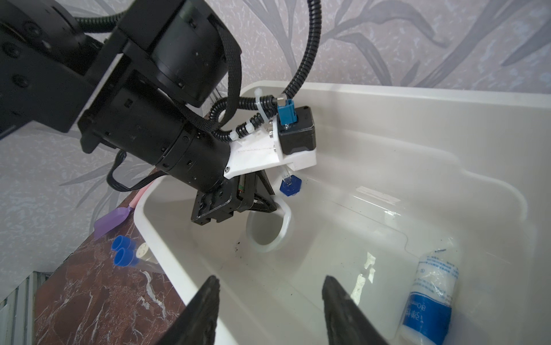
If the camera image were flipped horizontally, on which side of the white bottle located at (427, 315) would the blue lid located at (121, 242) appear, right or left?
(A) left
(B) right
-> (B) right
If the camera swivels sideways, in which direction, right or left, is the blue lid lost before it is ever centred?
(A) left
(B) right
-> (B) right
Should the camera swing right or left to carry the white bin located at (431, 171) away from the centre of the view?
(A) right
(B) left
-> (B) left
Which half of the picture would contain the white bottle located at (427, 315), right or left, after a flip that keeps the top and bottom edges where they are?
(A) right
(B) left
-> (B) left
